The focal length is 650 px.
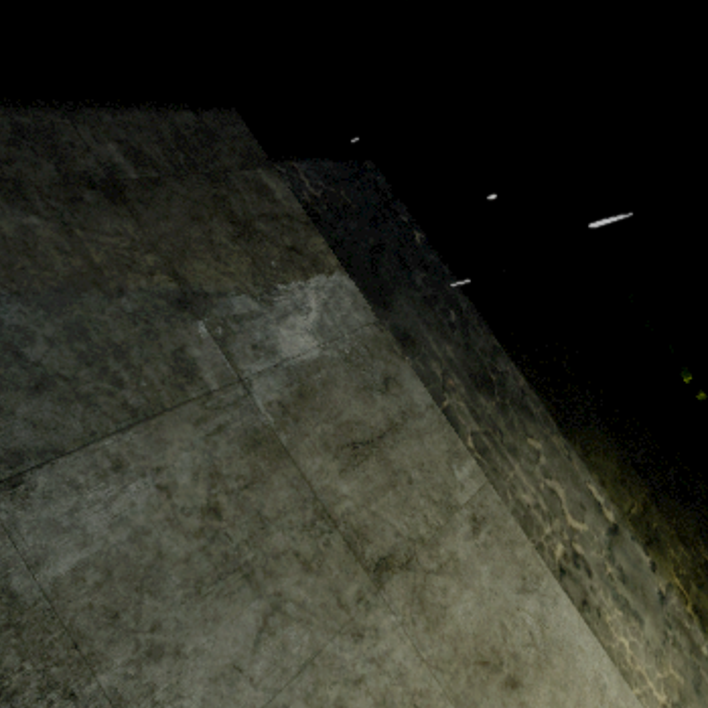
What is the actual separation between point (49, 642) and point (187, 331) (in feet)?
4.94

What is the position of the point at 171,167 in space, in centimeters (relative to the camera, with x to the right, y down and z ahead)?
(-103, -107, 383)

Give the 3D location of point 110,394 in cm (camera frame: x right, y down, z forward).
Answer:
(-104, 18, 287)

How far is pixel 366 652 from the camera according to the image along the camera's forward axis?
2.96m

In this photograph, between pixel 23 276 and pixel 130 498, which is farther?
pixel 23 276

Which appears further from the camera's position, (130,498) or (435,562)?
(435,562)

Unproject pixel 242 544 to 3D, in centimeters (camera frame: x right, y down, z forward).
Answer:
(-48, 84, 287)

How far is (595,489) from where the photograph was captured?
607cm

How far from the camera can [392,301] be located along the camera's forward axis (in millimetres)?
5489

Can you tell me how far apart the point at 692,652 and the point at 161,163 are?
19.5 ft

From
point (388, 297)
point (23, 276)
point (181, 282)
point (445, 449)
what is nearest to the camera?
point (23, 276)

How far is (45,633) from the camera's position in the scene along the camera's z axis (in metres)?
2.28

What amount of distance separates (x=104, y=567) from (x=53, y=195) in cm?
179

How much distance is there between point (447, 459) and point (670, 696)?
3103 mm

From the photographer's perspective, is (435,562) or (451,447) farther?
(451,447)

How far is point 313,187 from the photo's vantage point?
5633 mm

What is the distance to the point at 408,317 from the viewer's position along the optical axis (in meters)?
5.52

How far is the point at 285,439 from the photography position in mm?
3310

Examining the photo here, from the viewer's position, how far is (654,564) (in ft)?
19.8

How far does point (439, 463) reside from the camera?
3.91m

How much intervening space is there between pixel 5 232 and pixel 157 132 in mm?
1257

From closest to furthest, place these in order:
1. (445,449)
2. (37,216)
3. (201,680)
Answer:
(201,680), (37,216), (445,449)

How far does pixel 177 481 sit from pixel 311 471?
71cm
